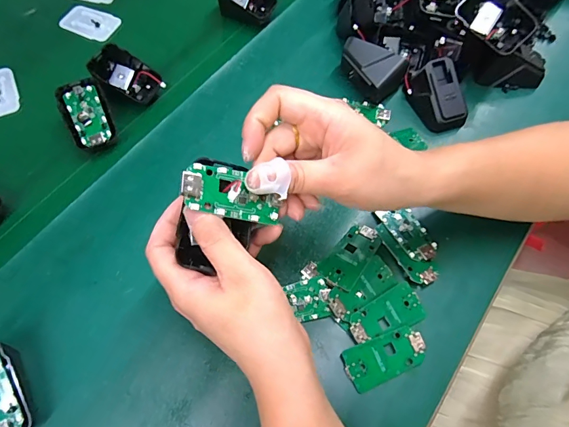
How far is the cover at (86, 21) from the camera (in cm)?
47.3
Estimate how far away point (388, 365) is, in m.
0.290
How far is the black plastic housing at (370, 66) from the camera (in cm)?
39.9
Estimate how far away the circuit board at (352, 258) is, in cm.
32.6
